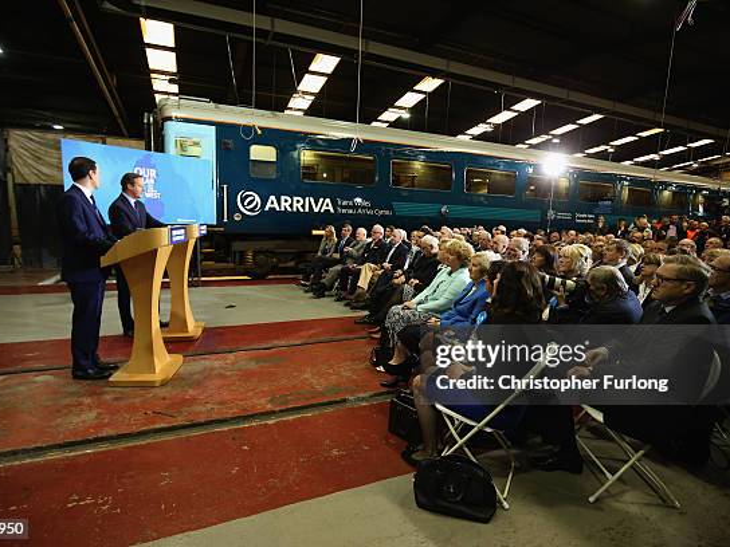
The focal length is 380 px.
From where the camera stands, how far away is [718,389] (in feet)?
6.05

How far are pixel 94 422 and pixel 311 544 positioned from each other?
5.64 feet

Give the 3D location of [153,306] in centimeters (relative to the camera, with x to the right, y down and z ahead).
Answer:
(-169, 26, 299)

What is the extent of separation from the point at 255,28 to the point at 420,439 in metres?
7.69

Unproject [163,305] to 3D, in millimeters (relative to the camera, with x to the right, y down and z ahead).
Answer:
(-2932, 457, 5429)

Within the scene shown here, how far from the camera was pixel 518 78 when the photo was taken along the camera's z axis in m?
10.5

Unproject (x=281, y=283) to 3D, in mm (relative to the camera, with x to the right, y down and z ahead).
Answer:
(-1711, 203, 7716)

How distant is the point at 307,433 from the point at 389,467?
0.58 meters

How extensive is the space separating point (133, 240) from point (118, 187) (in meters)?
3.01

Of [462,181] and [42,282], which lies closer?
[42,282]

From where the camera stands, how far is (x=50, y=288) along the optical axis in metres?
6.29

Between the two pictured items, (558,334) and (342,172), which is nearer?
(558,334)

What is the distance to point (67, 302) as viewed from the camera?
541 centimetres

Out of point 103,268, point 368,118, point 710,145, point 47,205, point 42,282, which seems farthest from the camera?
point 710,145

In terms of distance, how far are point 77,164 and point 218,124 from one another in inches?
162

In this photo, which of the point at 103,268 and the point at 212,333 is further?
the point at 212,333

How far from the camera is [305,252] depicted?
8265 mm

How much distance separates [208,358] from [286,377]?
0.88 m

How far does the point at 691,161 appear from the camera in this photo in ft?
68.1

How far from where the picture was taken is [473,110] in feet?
44.3

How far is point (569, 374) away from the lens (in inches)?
84.9

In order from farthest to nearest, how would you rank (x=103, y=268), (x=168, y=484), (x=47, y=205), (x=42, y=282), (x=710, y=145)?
(x=710, y=145) > (x=47, y=205) > (x=42, y=282) > (x=103, y=268) > (x=168, y=484)

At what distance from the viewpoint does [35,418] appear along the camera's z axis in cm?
241
